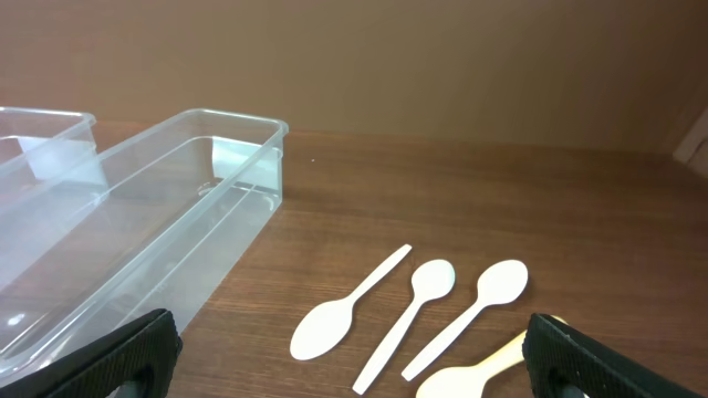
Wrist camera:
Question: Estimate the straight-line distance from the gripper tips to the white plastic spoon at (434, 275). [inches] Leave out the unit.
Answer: 10.8

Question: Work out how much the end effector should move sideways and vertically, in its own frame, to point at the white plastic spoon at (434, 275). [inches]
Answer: 3.2 to the right; 5.7 down

